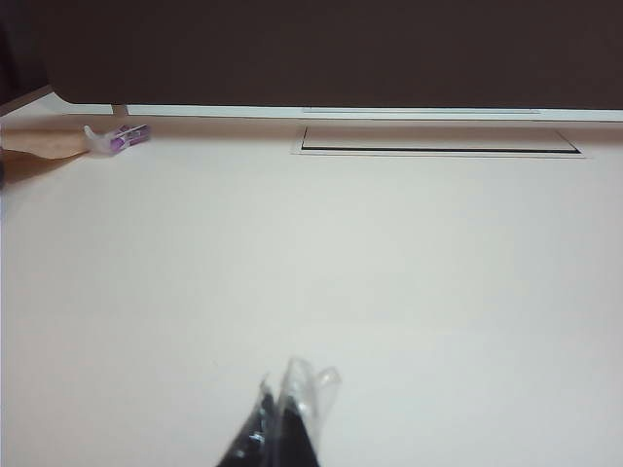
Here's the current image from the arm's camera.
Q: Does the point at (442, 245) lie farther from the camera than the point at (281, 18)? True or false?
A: False.
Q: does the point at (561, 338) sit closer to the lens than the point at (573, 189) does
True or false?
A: True.
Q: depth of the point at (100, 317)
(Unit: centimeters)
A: 32.9cm.
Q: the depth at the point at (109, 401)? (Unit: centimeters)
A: 26.7cm.
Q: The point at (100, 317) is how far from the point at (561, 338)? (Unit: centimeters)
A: 33.0cm.
